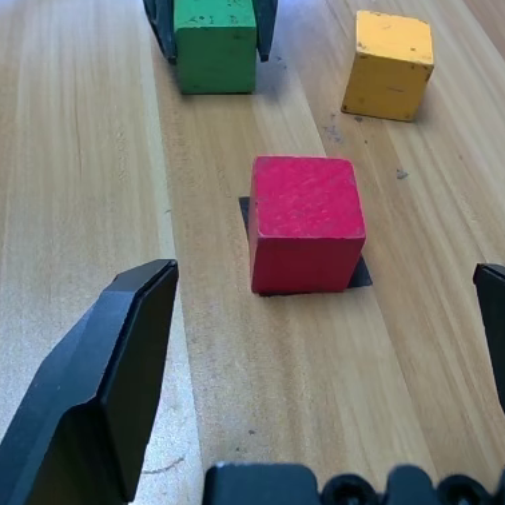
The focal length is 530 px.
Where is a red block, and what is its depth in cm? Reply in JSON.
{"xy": [303, 221], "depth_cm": 19.3}
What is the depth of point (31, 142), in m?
0.252
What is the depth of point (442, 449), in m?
0.191
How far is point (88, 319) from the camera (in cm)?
9.2
